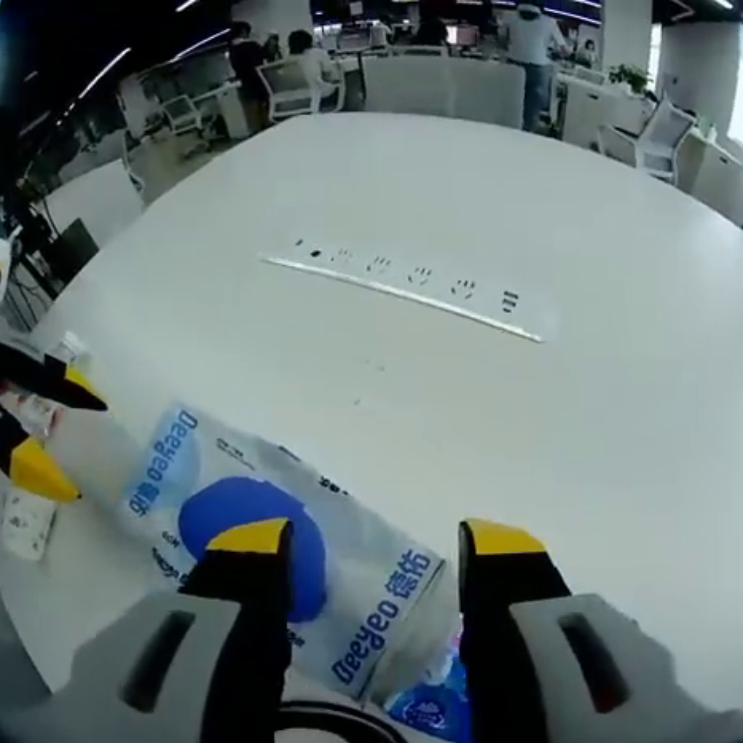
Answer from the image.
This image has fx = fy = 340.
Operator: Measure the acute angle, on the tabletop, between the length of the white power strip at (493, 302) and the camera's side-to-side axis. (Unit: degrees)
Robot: 28
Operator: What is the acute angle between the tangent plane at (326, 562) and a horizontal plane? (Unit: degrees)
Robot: 1
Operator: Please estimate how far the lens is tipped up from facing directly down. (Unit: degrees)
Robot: 34
